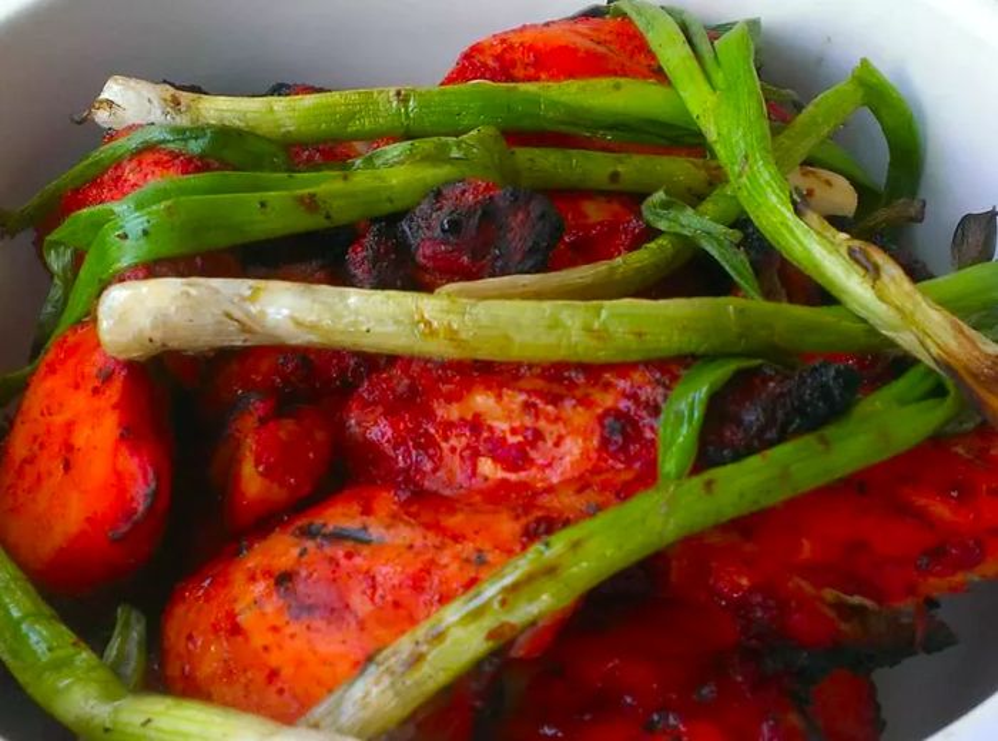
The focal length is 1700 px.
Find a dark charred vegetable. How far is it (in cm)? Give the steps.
Position in the image: (774, 408)
Endpoints: (705, 438), (858, 374)
Size in the image = √((858 − 705)² + (438 − 374)²) = 166 px
True size ≈ 3.4 cm
Depth = focal length × true size / size in the image = 1700 × 3.4 / 166 = 34.8 cm
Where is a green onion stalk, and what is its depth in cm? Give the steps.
Position in the image: (322, 203)
Endpoints: (43, 248), (710, 163)
Size in the image = √((710 − 43)² + (248 − 163)²) = 672 px
True size ≈ 15.1 cm
Depth = focal length × true size / size in the image = 1700 × 15.1 / 672 = 38.2 cm
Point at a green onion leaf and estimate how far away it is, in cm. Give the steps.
Position in the image: (703, 238)
Endpoints: (649, 197), (762, 289)
Size in the image = √((762 − 649)² + (289 − 197)²) = 146 px
True size ≈ 3.2 cm
Depth = focal length × true size / size in the image = 1700 × 3.2 / 146 = 37.3 cm
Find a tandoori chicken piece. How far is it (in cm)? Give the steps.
Position in the image: (503, 425)
Endpoints: (347, 433), (657, 413)
Size in the image = √((657 − 347)² + (433 − 413)²) = 311 px
True size ≈ 6.5 cm
Depth = focal length × true size / size in the image = 1700 × 6.5 / 311 = 35.5 cm
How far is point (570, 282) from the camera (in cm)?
36.3
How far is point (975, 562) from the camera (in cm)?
35.4
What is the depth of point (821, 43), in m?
0.451
